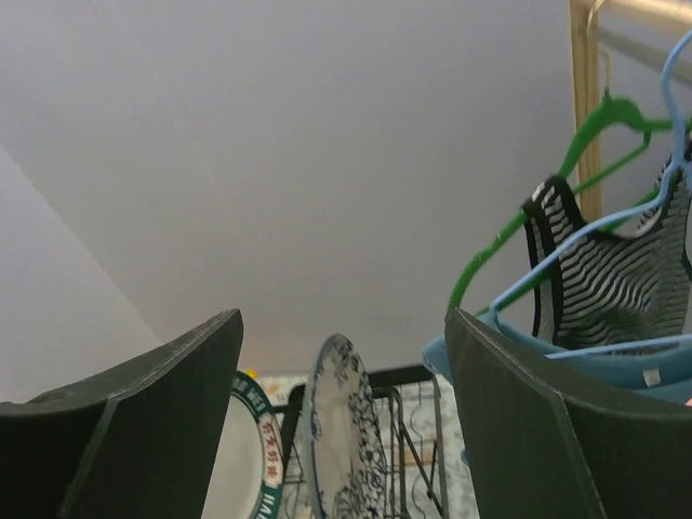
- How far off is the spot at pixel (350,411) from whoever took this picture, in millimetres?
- 473 millimetres.
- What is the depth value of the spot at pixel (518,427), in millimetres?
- 86 millimetres.
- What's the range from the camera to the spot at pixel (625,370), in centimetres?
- 35 centimetres.
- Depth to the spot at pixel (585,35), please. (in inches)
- 16 inches.
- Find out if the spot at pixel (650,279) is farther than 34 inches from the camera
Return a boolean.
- False
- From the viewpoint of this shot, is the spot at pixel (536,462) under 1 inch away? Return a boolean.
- False
